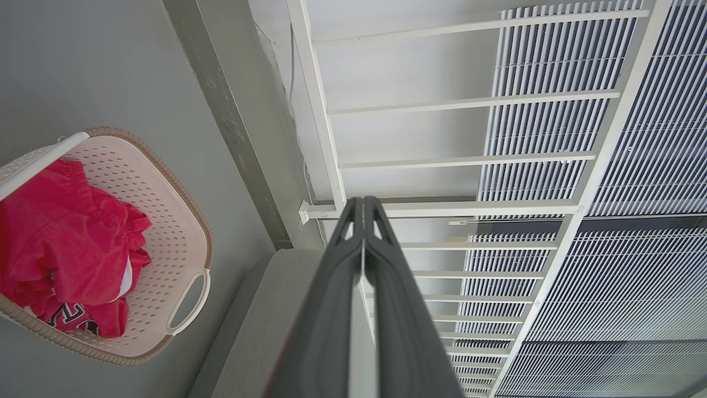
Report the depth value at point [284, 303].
About 0.622 meters.
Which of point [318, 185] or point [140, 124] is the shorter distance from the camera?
Point [140, 124], it seems.
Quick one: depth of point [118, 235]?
It's 0.358 meters away.
